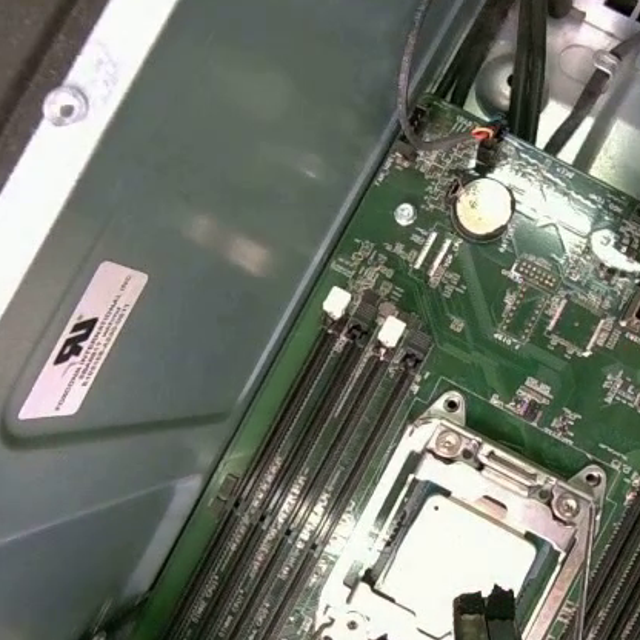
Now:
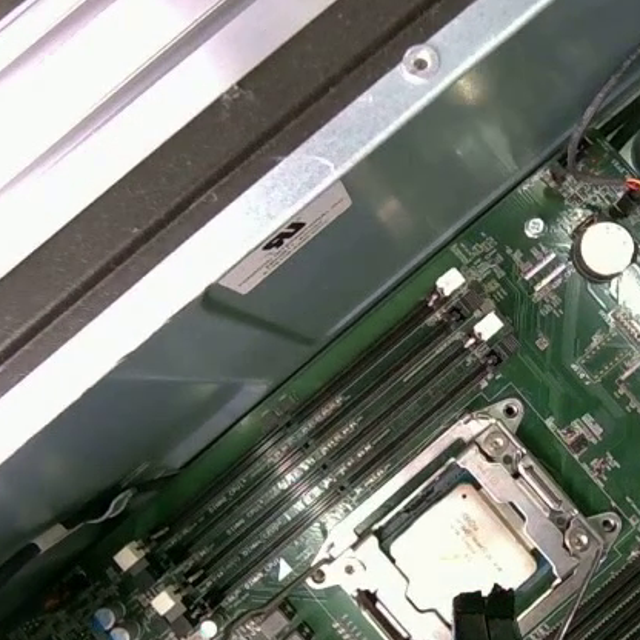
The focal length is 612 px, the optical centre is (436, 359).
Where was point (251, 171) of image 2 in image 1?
out of view
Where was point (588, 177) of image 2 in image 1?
[438, 144]
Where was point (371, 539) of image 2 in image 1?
[362, 586]
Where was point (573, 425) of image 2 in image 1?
[519, 394]
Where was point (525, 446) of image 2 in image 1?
[479, 434]
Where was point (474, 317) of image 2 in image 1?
[379, 326]
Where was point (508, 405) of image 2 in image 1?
[447, 399]
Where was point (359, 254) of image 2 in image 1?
[212, 316]
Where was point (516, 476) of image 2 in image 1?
[480, 467]
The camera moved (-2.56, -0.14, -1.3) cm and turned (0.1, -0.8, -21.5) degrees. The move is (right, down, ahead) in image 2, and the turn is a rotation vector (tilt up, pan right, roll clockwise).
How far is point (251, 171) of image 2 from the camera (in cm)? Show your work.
Match in image 1: out of view, so can't triangulate
Estimated depth ≈ 8.1 cm
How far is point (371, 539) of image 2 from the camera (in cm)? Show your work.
Match in image 1: (362, 586)
Lens distortion: small
With the camera's turn undone = (362, 586) rotated by (-0.1, 0.8, 21.5) degrees = (292, 545)
Parallax in x = 292 - 371 = -79 px
Pixels from centre = 292 - 436 = -144 px
Depth = (focal length × move right - pixels from centre × move ahead) / parallax = (612 × (-2.56) - (-144) × (-1.3)) / (-79) = (-1566.72 - 187.2) / (-79) = -1753.92 / (-79) = 22.2 cm
